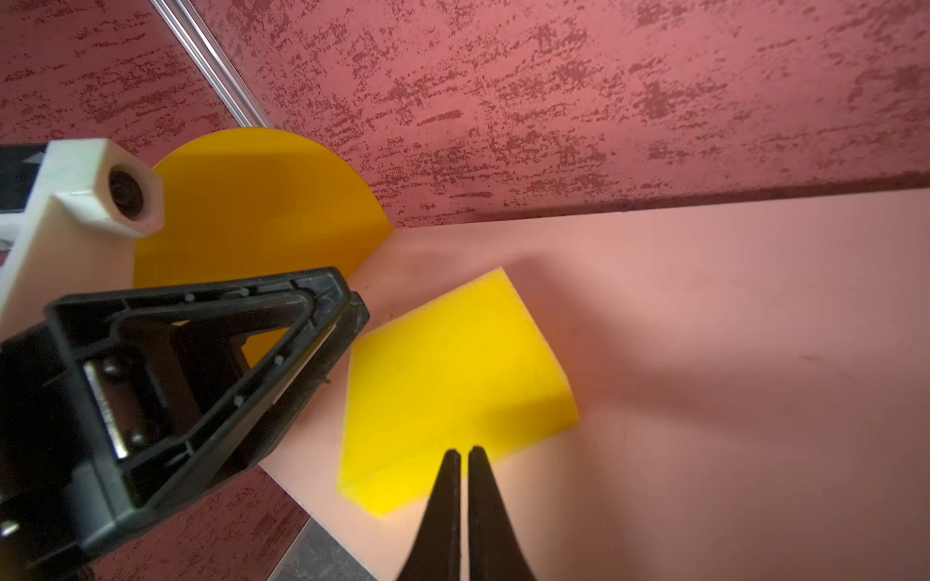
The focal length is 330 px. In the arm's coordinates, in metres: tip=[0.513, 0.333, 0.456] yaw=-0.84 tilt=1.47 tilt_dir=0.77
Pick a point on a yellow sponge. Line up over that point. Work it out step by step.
Yellow sponge: at (457, 376)
Where the gripper would land: (491, 515)
Error right in the picture ~ 0.000 m
Error up in the picture ~ 0.032 m
Picture right, in the arm's axes = (cos(yaw), sin(yaw)) = (cos(-0.84), sin(-0.84)) = (0.667, -0.745)
Picture up, in the arm's axes = (-sin(yaw), cos(yaw)) = (0.745, 0.667)
Move = error right * picture right + error up * picture up = 0.000 * (0.667, -0.745) + 0.032 * (0.745, 0.667) = (0.024, 0.021) m
Target = tip + move = (0.513, 0.333) + (0.024, 0.021) = (0.537, 0.354) m
Distance to move = sqrt(0.024**2 + 0.021**2) = 0.032 m
Lined up before the move (within 0.02 m)? 0.032 >= 0.02, so no
